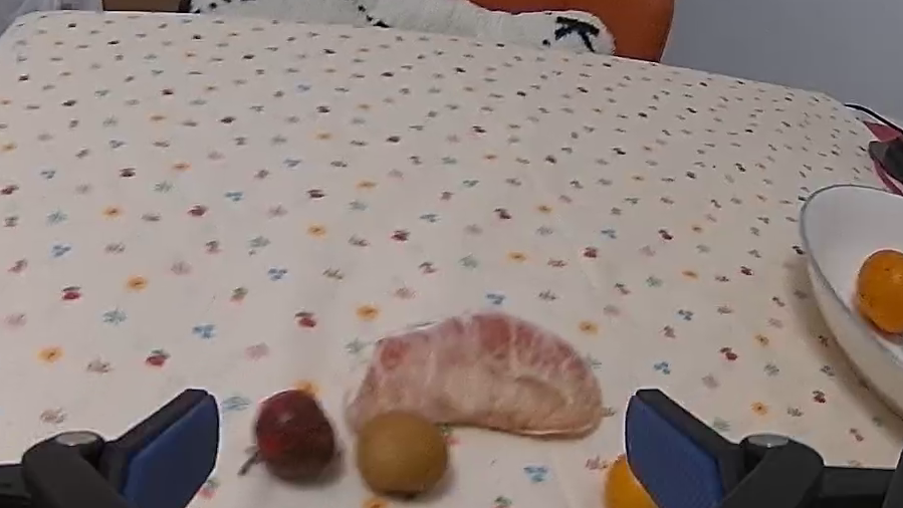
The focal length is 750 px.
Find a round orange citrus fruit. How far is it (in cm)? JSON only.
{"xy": [893, 283], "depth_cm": 31.1}
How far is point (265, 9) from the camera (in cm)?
75.4
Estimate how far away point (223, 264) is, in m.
0.288
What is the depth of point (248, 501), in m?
0.203
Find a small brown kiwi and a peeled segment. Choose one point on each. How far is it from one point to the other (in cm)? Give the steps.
Small brown kiwi: at (402, 456), depth: about 20.8 cm
Peeled segment: at (480, 369), depth: about 24.7 cm
Difference in the image plane: about 3.1 cm
Depth difference = 24.7 - 20.8 = 3.9 cm
Total distance = sqrt(difference in the image plane^2 + depth difference^2) = sqrt(3.1^2 + 3.9^2) = 5.0 cm
